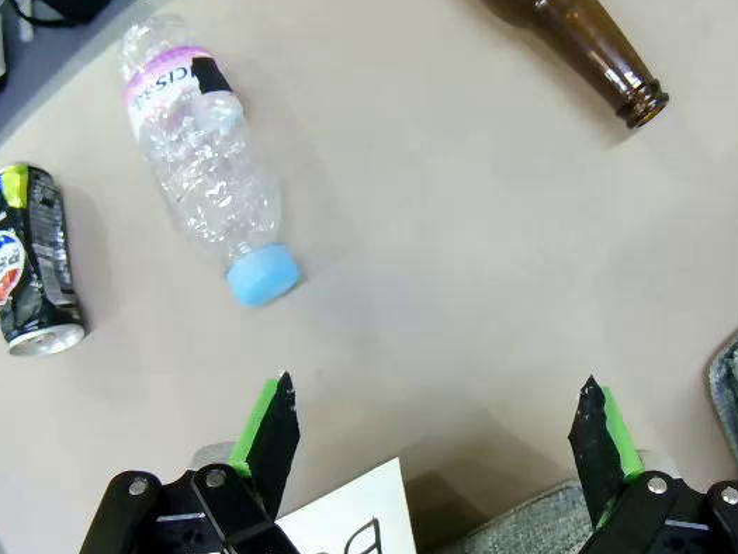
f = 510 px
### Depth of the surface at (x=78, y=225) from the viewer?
29.3 cm or so.

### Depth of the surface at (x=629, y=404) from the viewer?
21.8 cm or so.

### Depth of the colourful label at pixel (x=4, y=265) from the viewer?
24.8 cm or so.

